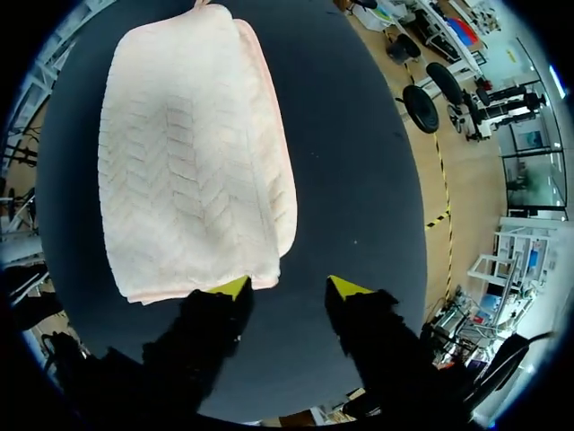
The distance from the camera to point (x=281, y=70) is 18.1 centimetres.
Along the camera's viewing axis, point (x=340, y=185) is 20.5 centimetres out.
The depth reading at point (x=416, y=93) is 70.6 centimetres.
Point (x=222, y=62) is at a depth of 16.2 centimetres.
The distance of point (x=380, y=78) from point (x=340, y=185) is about 19.6 centimetres.
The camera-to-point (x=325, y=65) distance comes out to 19.3 centimetres.
